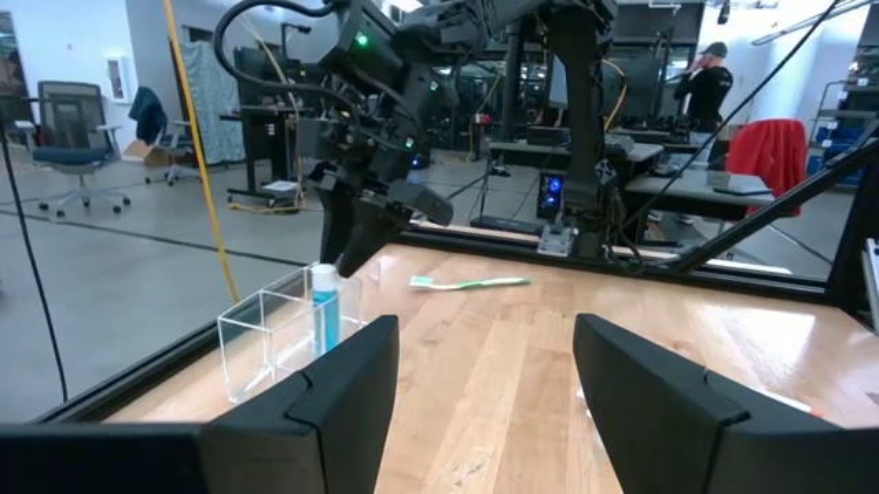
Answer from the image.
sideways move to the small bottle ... 11.5 centimeters to the left
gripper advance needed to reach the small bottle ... 26.1 centimeters
